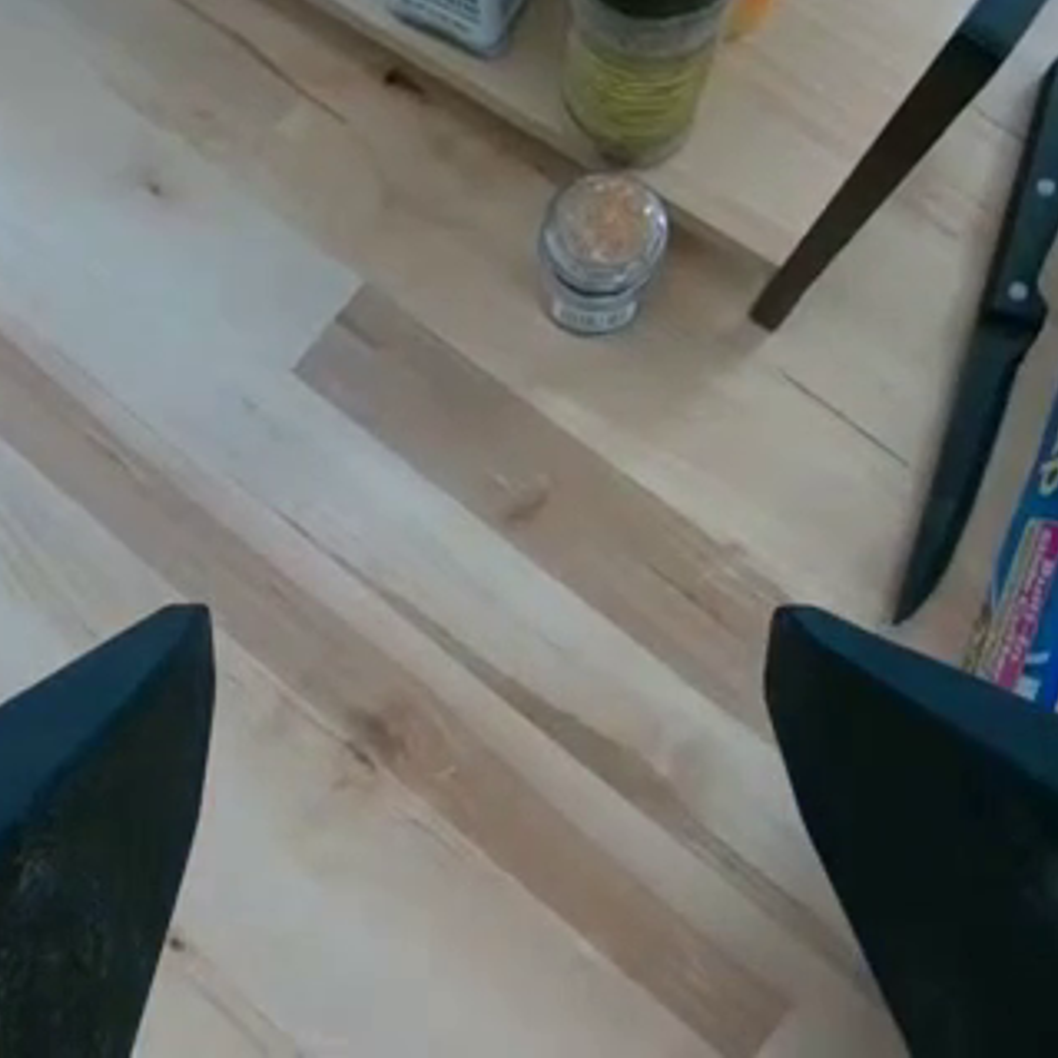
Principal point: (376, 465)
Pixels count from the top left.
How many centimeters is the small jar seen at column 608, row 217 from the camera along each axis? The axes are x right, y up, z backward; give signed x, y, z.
(6.6, 7.6, -33.2)

